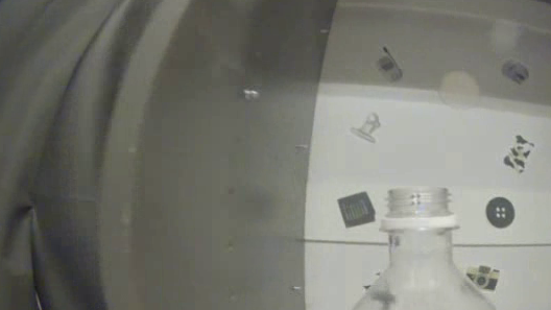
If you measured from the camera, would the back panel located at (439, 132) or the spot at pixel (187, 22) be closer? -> The spot at pixel (187, 22)
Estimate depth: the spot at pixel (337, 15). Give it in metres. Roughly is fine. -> 0.49 m
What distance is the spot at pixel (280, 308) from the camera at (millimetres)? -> 302 mm
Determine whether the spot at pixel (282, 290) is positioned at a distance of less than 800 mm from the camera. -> Yes
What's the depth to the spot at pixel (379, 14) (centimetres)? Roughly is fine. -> 48 cm
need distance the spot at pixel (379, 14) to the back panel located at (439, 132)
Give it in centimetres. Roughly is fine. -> 24 cm
